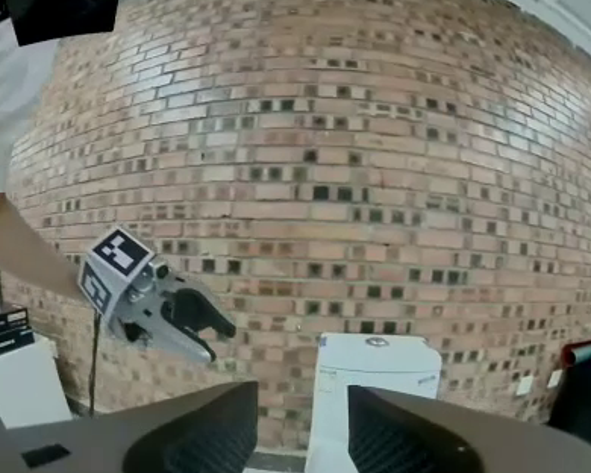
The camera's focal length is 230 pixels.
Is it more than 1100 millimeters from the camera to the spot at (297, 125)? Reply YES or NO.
NO
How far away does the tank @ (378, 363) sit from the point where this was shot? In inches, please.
around 19.7 inches
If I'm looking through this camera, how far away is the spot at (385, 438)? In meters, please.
around 0.059 meters
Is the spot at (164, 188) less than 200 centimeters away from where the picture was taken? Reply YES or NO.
YES
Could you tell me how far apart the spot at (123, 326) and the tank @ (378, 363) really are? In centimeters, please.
around 54.7 centimeters
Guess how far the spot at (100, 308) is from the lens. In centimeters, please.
around 21.0 centimeters
